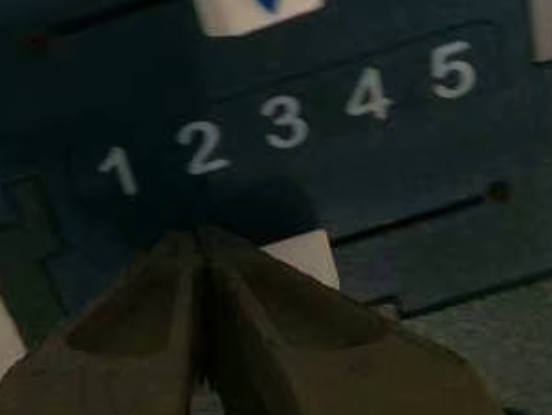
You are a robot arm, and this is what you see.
Depth of point x=285, y=145 from the viewer? Measure in centimeters. Number only. 14.1
I'd like the distance from the camera to point x=125, y=340. Measure in centimeters. Number only. 9.3
When you look at this picture and think about how far things are from the camera, which would you say is nearer, point x=523, y=0 or point x=90, y=336? point x=90, y=336
Between point x=21, y=15 and point x=523, y=197, which is further from where the shot was taken? point x=523, y=197
How far away from the viewer does point x=497, y=237 sit? Measure in centimeters. Number only. 16.1
